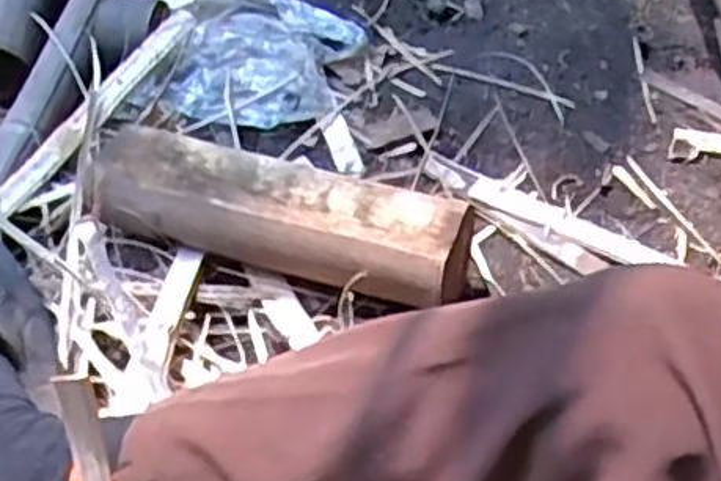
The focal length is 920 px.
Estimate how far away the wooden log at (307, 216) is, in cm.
69.6
